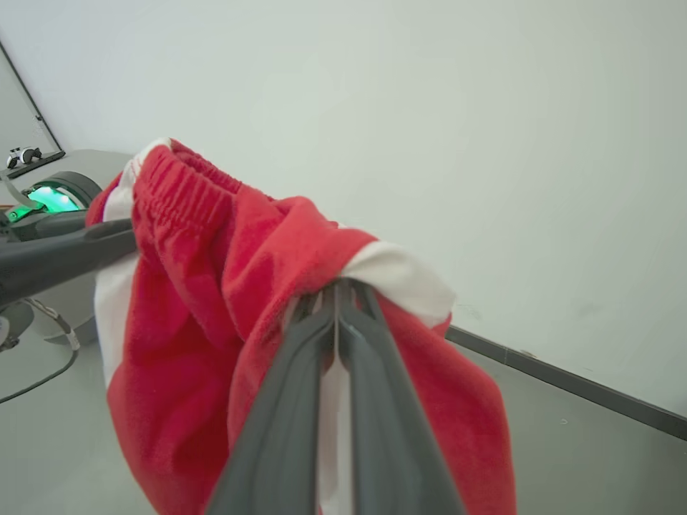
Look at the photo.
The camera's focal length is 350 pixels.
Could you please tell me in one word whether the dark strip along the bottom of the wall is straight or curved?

Straight

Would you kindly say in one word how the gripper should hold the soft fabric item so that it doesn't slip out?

Firmly

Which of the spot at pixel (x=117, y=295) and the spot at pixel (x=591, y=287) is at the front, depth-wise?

the spot at pixel (x=117, y=295)

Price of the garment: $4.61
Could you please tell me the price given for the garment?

It is $4.61

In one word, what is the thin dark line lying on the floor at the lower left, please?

Cable

